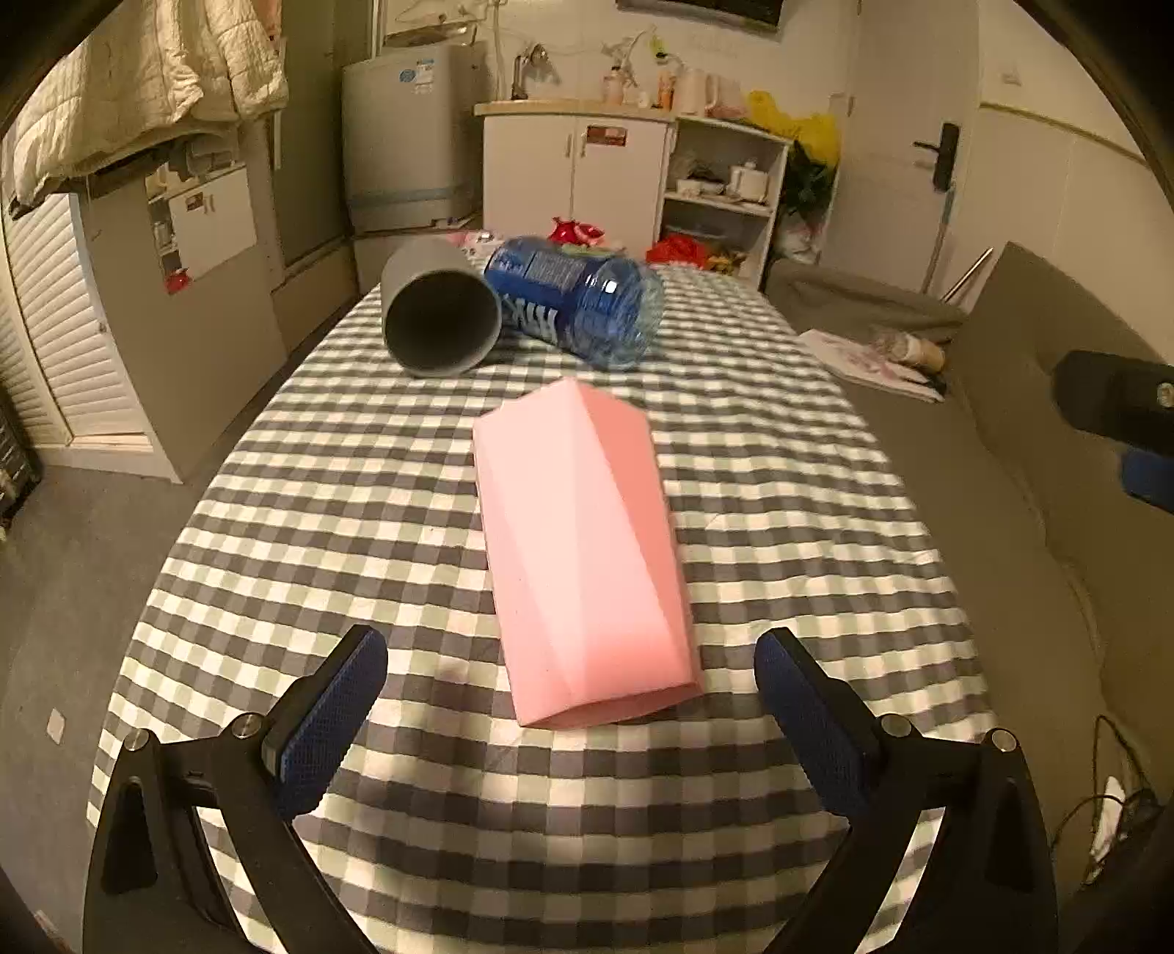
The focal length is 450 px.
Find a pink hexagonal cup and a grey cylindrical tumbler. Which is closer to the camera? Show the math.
Pink hexagonal cup: pixel (588, 588), depth ≈ 11.0 cm
Grey cylindrical tumbler: pixel (442, 316), depth ≈ 29.2 cm
Depths: 11.0 < 29.2
Closer: pink hexagonal cup
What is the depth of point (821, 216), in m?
1.533
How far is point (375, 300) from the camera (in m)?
0.349
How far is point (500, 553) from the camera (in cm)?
12.4
